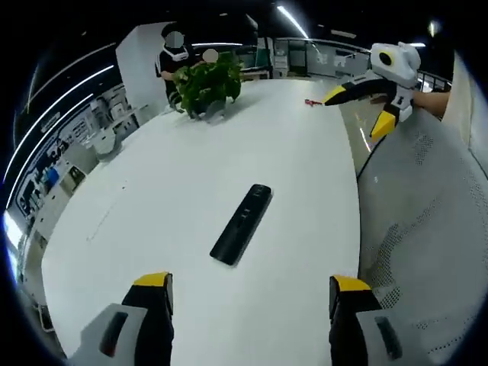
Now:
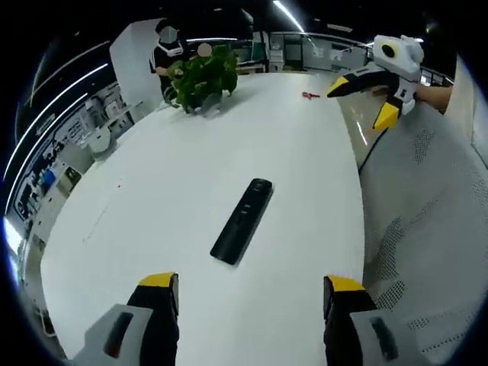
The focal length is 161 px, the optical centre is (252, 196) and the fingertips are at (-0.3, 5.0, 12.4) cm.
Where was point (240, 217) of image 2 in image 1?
[240, 220]
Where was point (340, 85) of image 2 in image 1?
[337, 94]
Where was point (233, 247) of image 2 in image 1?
[233, 248]
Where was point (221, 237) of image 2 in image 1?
[221, 239]
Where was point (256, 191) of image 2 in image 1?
[256, 196]
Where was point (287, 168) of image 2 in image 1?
[287, 173]
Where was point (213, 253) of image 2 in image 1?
[213, 254]
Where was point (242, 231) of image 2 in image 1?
[241, 233]
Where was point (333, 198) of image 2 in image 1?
[331, 204]
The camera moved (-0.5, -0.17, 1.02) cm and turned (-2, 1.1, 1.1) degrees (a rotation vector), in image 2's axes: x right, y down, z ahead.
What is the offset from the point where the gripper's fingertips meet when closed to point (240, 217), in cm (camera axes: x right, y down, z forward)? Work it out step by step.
Same point in image 1: (240, 220)
Lens distortion: small
Without the rotation = (240, 220) rotated by (2, -1.1, -1.1) degrees = (237, 215)
Disparity in x = 237 − 240 = -3 px, too small to triangulate
Estimated depth ≈ 23.6 cm
Right of the camera = (x − centre x) × depth / focal length = (240 − 252) × 23.6 / 161 = -1.8 cm
Down from the camera = (y − centre y) × depth / focal length = (217 − 196) × 23.6 / 161 = 3.1 cm
From the fingertips = (right, down, depth) − fingertips = (-1.8, 3.1, 23.6) − (-0.3, 5.0, 12.4) = (-1.5, -1.9, 11.2) cm
Would the fingertips close on that exact spot? no
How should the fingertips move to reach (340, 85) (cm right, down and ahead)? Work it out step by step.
Same point in image 1: (337, 94)
Lens distortion: too large to triangulate
Estimated depth ≈ 17.4 cm
Right of the camera ≈ 13.4 cm
Down from the camera ≈ -16.8 cm
From the fingertips = (right, down, depth) − fingertips = (13.4, -16.8, 17.4) − (-0.3, 5.0, 12.4) = (13.7, -21.8, 5.0) cm
Would the fingertips close on that exact spot? no
